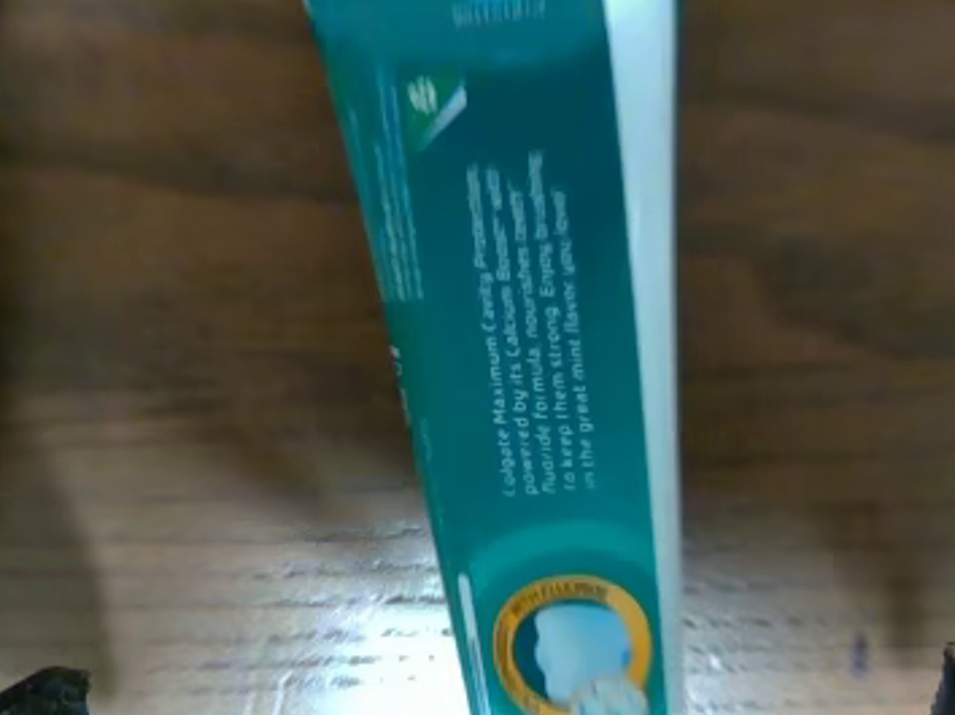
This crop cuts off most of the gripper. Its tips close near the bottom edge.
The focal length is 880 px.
[request] How far are you from the teal toothpaste tube seen at (492, 17)? Measure from the fingertips.
[reply] 2.7 in
